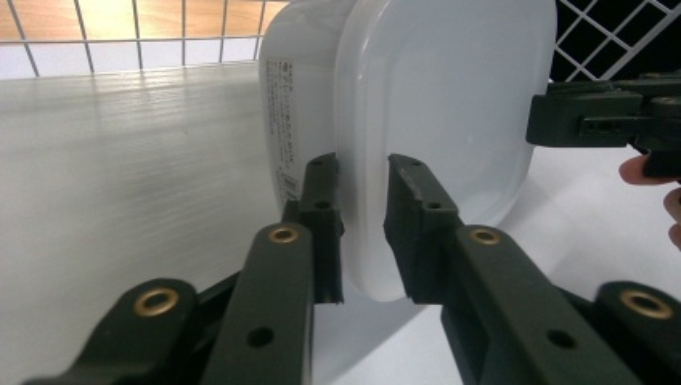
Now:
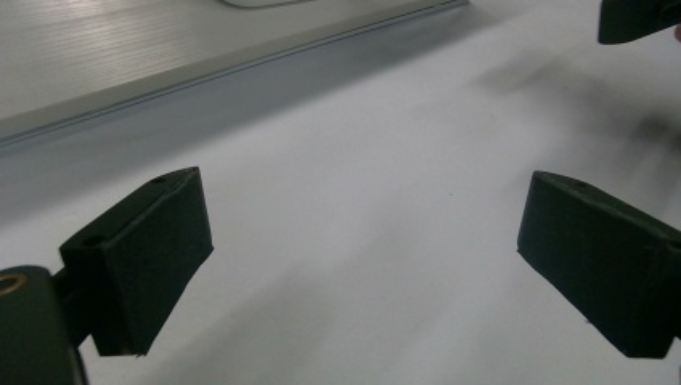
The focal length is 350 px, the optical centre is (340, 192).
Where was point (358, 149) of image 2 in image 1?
out of view
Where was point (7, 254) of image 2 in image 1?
out of view
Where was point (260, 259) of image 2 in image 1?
out of view
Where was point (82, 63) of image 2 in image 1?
[49, 301]
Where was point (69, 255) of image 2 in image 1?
on the gripper
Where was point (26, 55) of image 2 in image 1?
out of view
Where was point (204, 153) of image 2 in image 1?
out of view
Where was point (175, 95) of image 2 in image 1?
hidden
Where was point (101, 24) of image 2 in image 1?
[92, 215]
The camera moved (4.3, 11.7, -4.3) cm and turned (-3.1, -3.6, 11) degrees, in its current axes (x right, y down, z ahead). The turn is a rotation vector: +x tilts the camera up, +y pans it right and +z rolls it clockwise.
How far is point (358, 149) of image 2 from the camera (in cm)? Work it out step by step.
Same point in image 1: out of view, so can't triangulate
Estimated depth ≈ 19.4 cm
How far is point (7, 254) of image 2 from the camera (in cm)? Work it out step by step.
Same point in image 1: out of view, so can't triangulate
Estimated depth ≈ 12.9 cm
